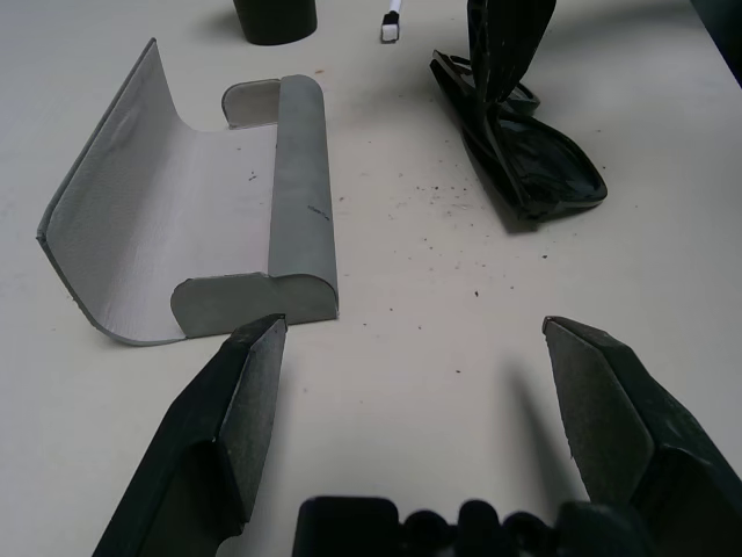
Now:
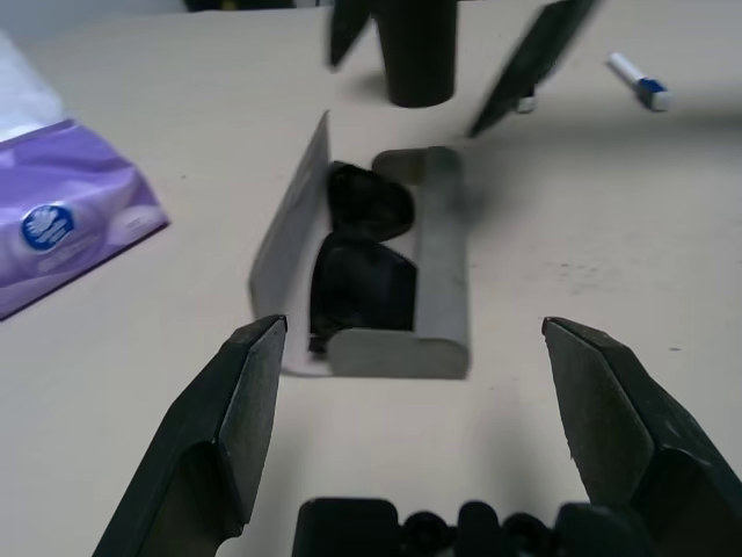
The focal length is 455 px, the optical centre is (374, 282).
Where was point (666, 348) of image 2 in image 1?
[537, 258]
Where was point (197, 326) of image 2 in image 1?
[12, 308]
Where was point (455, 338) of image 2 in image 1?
[318, 273]
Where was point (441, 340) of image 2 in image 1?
[300, 277]
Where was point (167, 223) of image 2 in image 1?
out of view
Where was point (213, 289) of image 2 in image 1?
[33, 262]
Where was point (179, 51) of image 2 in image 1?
out of view
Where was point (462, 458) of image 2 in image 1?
[337, 405]
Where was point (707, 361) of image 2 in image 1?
[576, 265]
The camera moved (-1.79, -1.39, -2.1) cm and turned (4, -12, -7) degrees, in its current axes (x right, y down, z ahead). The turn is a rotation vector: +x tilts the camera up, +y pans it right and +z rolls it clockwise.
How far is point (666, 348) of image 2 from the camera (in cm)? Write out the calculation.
In image 1: (537, 258)
Lens distortion: small
Corrected for the turn = (537, 258) rotated by (-4, 12, 7) degrees = (655, 317)
Shift in y = 317 - 348 = -31 px
Pixels from centre = 317 - 282 = 35 px
Depth = (focal length · move down - pixels from centre · move ahead) / shift = (455 · (-1.39) - 35 · (-2.1)) / (-31) = (-632.45 - (-73.5)) / (-31) = -558.95 / (-31) = 18.0 cm
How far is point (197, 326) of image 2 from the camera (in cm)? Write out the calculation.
In image 1: (12, 308)
Lens distortion: too large to triangulate
Depth ≈ 22.6 cm
